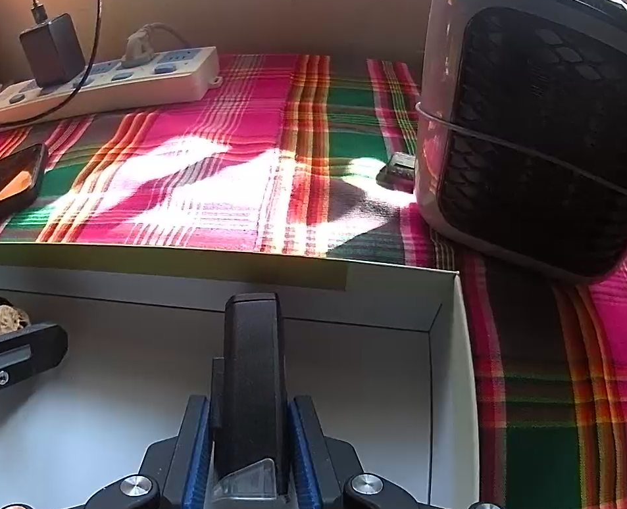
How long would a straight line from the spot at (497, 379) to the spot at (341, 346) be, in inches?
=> It comes to 2.5 in.
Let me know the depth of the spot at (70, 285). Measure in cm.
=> It's 15.2 cm away.
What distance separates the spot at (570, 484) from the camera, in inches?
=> It's about 4.4 in away.
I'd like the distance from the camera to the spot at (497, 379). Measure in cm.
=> 14.3 cm.
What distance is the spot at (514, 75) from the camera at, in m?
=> The depth is 0.124 m.
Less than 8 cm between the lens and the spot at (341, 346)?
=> nope
